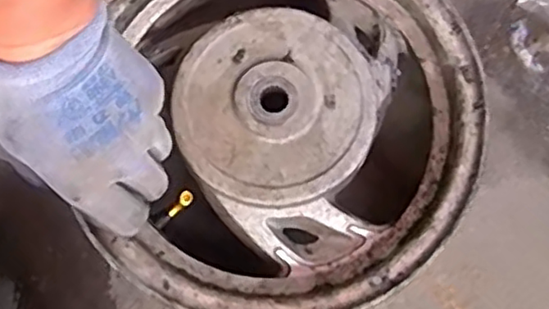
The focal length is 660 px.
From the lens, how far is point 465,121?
0.408 meters

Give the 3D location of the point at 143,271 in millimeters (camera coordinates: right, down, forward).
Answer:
(-75, 67, 394)

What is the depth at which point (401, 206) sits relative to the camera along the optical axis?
0.473 m

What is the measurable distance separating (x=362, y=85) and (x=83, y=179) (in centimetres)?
17.8

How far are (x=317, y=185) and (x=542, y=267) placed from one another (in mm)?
180

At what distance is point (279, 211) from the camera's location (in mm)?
404

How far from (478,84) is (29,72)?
26.5 cm

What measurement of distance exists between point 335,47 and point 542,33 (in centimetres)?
18.5

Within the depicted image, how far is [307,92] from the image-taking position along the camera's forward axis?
415mm

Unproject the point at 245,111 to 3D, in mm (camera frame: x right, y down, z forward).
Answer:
(-18, -28, 411)

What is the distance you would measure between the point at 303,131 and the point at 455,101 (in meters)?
0.101

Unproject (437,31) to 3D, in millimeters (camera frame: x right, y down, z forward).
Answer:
(108, -82, 427)

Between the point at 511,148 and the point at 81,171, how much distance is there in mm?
299

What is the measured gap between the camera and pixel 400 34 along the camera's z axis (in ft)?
1.473

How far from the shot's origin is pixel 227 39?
1.393 feet

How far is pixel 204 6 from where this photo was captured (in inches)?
18.47

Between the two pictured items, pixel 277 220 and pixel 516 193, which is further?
pixel 516 193

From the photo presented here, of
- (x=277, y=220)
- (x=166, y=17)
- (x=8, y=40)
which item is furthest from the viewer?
(x=166, y=17)

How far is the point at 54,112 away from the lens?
0.343m

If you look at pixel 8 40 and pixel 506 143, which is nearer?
pixel 8 40

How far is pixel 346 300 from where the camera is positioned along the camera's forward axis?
15.22 inches

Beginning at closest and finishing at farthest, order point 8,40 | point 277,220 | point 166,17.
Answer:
point 8,40, point 277,220, point 166,17
